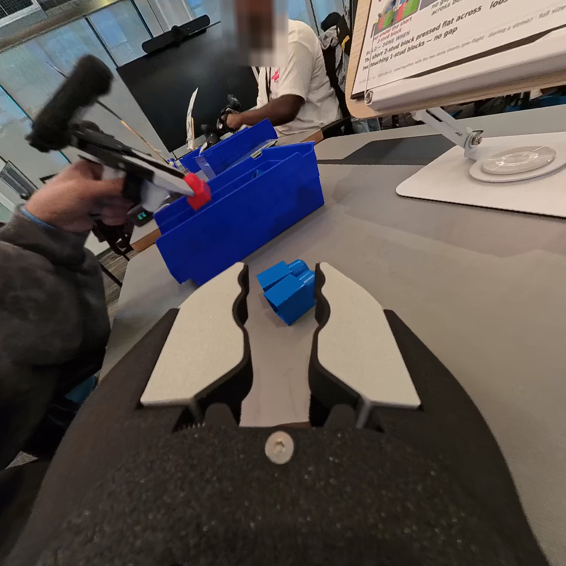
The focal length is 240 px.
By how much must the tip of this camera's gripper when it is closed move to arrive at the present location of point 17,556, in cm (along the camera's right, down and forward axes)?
(-4.3, 5.5, -10.4)

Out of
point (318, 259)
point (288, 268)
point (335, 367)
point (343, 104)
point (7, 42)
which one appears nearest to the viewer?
point (335, 367)

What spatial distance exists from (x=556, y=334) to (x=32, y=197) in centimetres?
51.8

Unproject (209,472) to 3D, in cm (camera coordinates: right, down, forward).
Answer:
(-1.4, 3.6, 4.5)

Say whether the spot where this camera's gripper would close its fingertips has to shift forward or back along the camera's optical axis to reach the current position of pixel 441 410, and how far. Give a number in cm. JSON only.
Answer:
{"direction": "back", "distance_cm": 8.4}

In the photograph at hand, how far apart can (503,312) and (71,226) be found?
475 mm

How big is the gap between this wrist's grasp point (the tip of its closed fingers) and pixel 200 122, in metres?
4.156

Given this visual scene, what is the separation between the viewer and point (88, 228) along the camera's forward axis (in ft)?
1.113

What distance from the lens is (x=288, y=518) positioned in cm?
4.0

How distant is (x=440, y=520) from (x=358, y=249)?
27.4 cm

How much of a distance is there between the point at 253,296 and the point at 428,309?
0.197m

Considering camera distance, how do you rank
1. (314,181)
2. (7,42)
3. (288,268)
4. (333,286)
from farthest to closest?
(7,42), (314,181), (288,268), (333,286)

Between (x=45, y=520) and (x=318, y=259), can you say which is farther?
(x=318, y=259)

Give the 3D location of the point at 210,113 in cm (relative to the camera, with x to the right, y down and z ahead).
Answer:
(-104.5, -243.9, 341.4)

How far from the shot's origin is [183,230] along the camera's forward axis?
13.02 inches

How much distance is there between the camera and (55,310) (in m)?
0.312

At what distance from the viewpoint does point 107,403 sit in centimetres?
6.0

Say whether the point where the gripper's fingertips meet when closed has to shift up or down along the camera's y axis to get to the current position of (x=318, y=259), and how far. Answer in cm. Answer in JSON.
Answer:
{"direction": "up", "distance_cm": 2.1}

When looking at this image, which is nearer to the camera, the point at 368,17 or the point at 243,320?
the point at 243,320

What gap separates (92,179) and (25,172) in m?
5.441

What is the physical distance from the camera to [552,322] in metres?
0.155

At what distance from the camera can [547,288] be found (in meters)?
0.171

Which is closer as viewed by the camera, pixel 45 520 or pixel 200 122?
pixel 45 520

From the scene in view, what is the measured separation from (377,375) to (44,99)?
5668mm

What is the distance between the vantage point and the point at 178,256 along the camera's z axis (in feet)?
1.129

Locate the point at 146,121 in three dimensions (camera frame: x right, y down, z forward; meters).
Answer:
(-2.317, -2.743, 4.044)

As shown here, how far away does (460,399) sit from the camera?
0.062m
